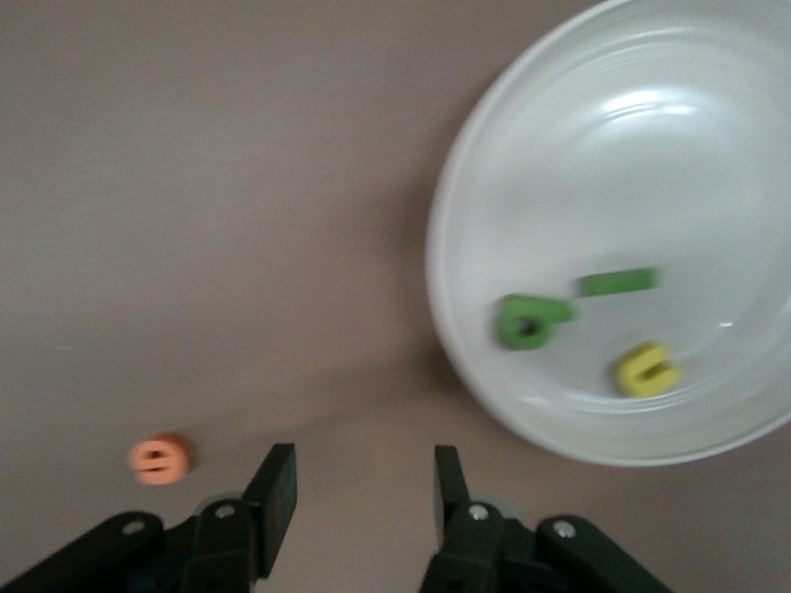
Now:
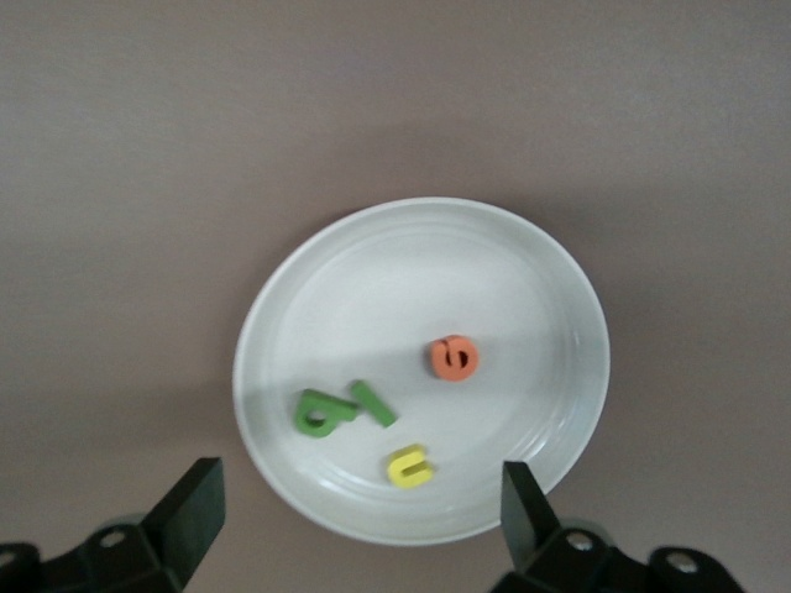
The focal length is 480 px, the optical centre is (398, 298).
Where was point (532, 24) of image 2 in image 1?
out of view
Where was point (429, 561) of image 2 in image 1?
[683, 487]
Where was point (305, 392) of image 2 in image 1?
[510, 297]
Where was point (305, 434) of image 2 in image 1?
[518, 348]
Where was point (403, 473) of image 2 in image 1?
[641, 379]
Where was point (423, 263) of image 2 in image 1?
[625, 105]
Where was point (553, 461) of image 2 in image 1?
out of view
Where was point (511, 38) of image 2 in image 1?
out of view
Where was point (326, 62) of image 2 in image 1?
out of view
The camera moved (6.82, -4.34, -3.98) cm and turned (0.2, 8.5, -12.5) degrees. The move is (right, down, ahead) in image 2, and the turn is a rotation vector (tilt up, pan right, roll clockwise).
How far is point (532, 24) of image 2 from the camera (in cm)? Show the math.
In image 1: out of view, so can't triangulate
Estimated depth ≈ 23.4 cm
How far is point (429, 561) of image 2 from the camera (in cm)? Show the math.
In image 1: (683, 487)
Lens distortion: small
Corrected for the turn = (683, 487) rotated by (-0.2, -8.5, 12.5) degrees = (551, 523)
Disparity in x = 551 - 429 = 122 px
Pixels from centre = 551 - 398 = 153 px
Depth = (focal length * move right - pixels from centre * move ahead) / disparity = (480 * 6.82 - 153 * (-3.98)) / 122 = (3273.6 - (-608.94)) / 122 = 3882.54 / 122 = 31.8 cm
